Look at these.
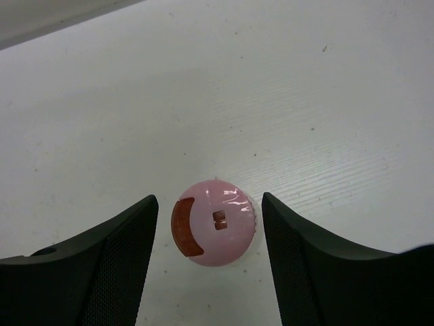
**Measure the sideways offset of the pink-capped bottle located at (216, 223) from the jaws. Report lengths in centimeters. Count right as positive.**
0.4

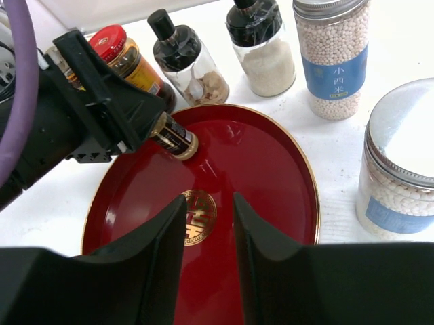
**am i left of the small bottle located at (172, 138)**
no

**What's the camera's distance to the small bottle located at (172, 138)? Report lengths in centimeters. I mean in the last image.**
32.2

